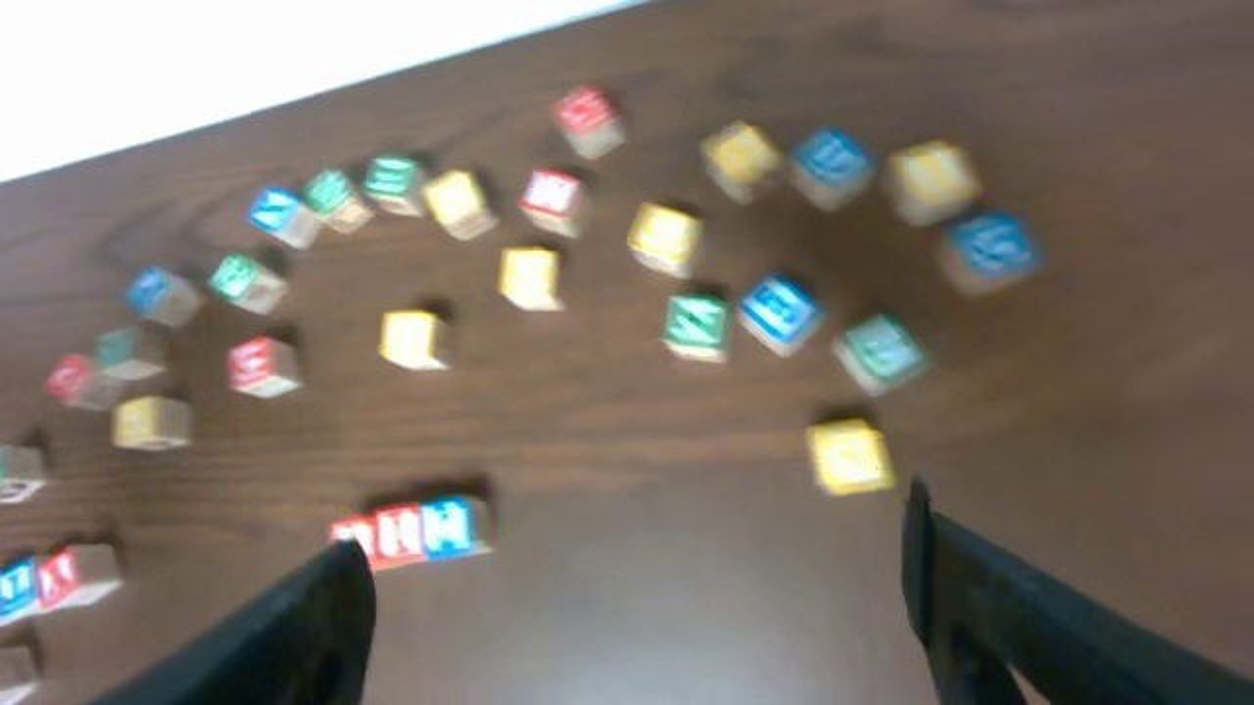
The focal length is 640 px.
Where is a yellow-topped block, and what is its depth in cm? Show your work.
Pixel: (530, 263)
Opposite edges: (531, 247), (531, 308)
Size in pixels = 308 − 247 = 61 px
Physical size ≈ 3.9 cm
Distance from the camera = focal length × physical size ÷ size in pixels = 640 × 3.9 ÷ 61 = 40.9 cm
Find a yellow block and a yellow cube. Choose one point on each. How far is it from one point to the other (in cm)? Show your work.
Yellow block: at (741, 153), depth ≈ 39.5 cm
Yellow cube: at (847, 443), depth ≈ 34.2 cm
Difference across the image ≈ 17.9 cm
Depth difference = 39.5 − 34.2 = 5.3 cm
Straight-line distance = √(difference across the image² + depth difference²) = √(17.9² + 5.3²) = 18.7 cm
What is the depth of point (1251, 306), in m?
0.35
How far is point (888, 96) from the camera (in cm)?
42.2
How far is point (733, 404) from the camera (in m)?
0.39
